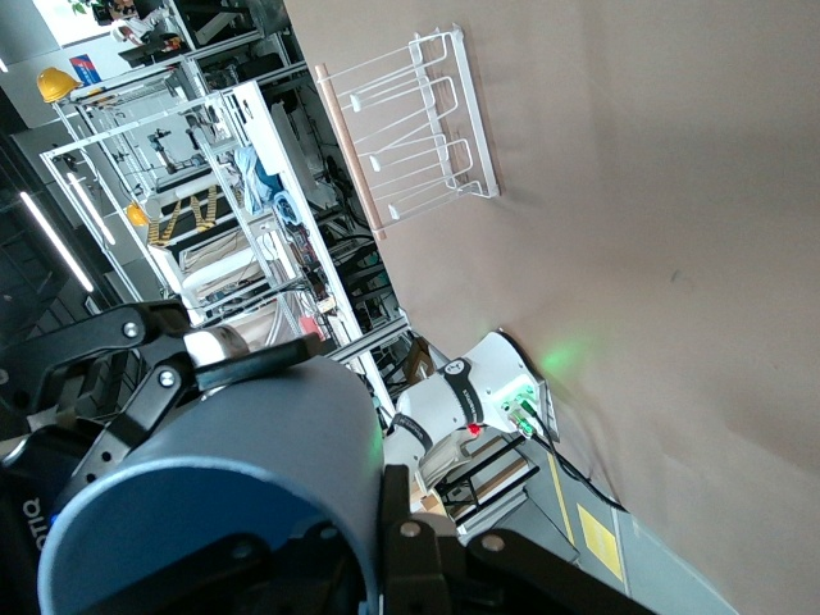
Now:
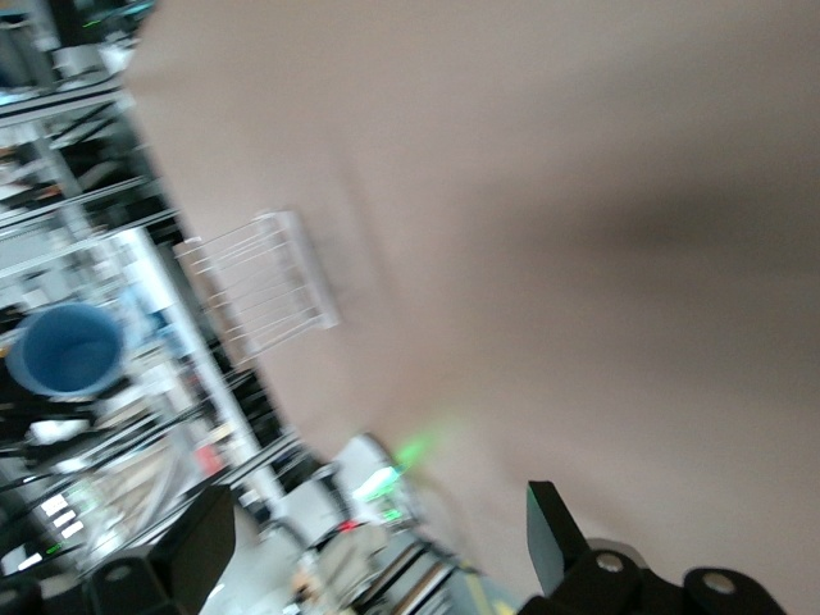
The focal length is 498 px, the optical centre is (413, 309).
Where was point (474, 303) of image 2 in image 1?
[789, 162]
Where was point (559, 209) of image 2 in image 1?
out of view
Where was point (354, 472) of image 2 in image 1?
[487, 373]
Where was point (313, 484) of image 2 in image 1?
[441, 381]
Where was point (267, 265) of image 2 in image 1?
[414, 111]
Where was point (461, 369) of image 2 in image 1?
[705, 269]
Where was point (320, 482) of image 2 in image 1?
[448, 378]
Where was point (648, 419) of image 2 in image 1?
out of view
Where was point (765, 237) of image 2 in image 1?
out of view
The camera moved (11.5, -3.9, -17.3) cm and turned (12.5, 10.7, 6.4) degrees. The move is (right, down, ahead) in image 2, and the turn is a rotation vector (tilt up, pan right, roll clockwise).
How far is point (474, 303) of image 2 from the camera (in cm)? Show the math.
Match in image 1: (789, 162)
Lens distortion: small
Corrected for the turn = (789, 162) rotated by (-12.5, -10.7, -6.4) degrees = (638, 254)
Parallax in x = 638 - 474 = 164 px
Pixels from centre = 638 - 413 = 225 px
Depth = (focal length * move right - pixels from centre * move ahead) / parallax = (498 * 11.5 - 225 * (-17.3)) / 164 = (5727 - (-3892.5)) / 164 = 9619.5 / 164 = 58.7 cm
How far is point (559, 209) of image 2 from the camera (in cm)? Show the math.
Match in image 1: out of view, so can't triangulate
Depth: about 43.0 cm
